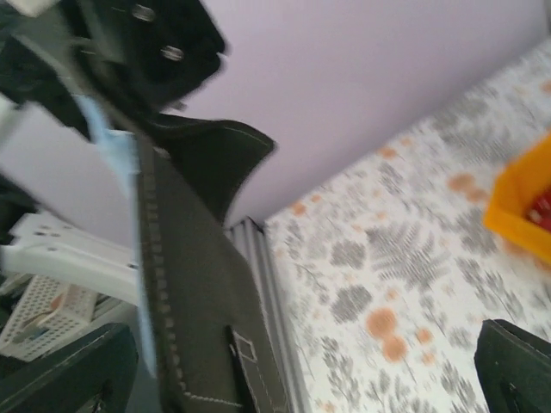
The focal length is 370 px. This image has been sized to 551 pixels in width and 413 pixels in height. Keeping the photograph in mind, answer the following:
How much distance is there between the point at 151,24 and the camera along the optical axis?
0.172 m

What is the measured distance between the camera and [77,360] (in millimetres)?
77

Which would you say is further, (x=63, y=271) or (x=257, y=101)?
(x=257, y=101)

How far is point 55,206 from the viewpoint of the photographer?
0.736 meters

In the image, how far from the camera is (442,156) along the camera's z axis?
60.6cm

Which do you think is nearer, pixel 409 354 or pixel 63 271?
pixel 409 354

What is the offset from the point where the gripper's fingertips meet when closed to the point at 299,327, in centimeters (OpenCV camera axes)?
(2.6, 14.0, 43.5)

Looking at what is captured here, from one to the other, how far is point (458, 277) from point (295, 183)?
0.414 m

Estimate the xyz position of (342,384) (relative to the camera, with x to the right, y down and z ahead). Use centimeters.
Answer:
(8.0, 21.2, 43.3)

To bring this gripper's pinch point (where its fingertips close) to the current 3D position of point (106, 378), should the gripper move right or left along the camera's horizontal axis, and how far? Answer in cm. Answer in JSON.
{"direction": "left", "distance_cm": 4.7}

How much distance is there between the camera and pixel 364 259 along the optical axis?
1.796 feet

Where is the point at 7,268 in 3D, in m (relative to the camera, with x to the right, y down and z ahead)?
(-0.295, 0.068, 0.427)

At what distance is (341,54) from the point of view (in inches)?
25.98

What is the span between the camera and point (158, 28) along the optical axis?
0.177m

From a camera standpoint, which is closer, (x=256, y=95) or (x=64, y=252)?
(x=64, y=252)

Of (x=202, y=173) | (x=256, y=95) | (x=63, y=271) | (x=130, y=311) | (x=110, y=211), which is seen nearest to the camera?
(x=202, y=173)

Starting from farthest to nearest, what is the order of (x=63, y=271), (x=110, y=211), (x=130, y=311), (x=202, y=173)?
(x=130, y=311) → (x=110, y=211) → (x=63, y=271) → (x=202, y=173)

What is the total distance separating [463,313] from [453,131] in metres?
0.360

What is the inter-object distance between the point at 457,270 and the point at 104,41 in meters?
0.443

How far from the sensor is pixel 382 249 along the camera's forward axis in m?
0.541

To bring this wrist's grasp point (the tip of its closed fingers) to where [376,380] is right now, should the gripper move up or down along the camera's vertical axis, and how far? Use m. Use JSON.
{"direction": "down", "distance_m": 0.164}

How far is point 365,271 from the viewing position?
53.2 centimetres

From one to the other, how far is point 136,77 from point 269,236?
1.936ft

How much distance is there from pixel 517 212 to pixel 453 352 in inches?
7.48

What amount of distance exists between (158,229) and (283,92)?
62.8 cm

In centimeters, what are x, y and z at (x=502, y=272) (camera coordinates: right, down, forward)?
(26.6, 7.7, 41.2)

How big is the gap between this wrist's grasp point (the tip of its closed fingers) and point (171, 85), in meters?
0.133
